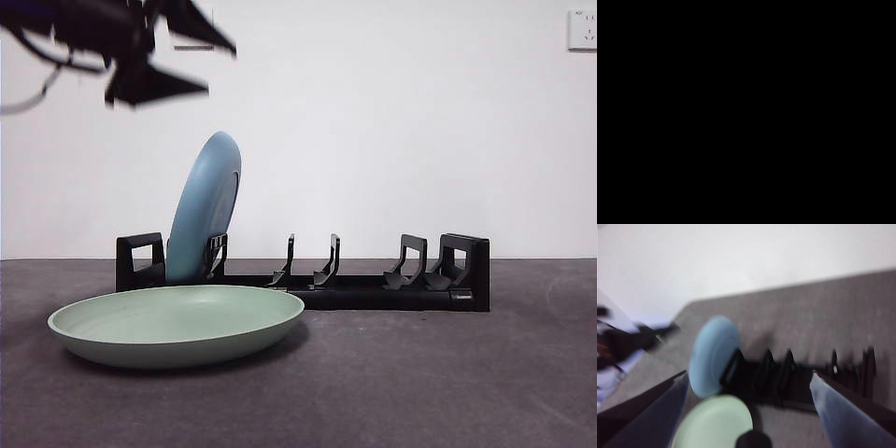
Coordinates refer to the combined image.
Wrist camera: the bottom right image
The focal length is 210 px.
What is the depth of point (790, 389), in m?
0.47
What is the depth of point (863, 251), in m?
0.63
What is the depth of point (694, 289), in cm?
101.2
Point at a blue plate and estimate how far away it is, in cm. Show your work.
Pixel: (714, 354)
Endpoints: (696, 394), (727, 318)
Size in the image = √((727 - 696)² + (394 - 318)²) = 82 px
True size ≈ 18.4 cm
Distance = focal length × true size / size in the image = 210 × 18.4 / 82 = 47.1 cm
